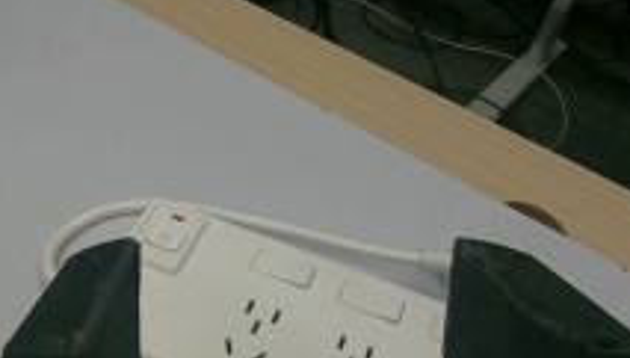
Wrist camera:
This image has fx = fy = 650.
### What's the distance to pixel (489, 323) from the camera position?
Around 8.9 cm.

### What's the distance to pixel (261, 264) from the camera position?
Around 30.5 cm.

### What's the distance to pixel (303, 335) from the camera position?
Around 28.1 cm.

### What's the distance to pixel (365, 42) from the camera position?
Around 180.8 cm.

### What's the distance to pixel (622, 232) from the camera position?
Around 43.3 cm.

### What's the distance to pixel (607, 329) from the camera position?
Around 7.7 cm.

